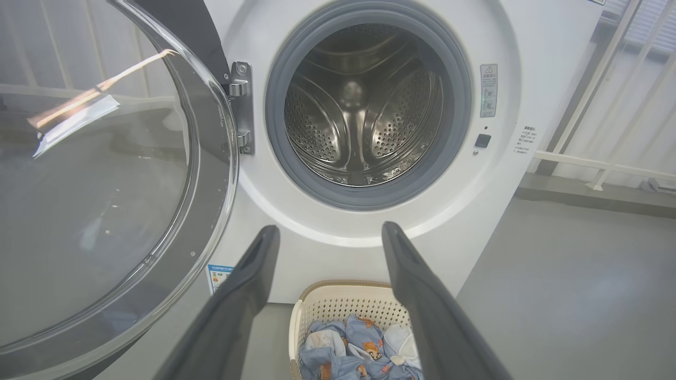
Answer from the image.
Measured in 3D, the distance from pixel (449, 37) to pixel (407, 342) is fifty-two centimetres.
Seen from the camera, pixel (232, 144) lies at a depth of twenty-six centimetres.
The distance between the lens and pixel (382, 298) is fifty-six centimetres.
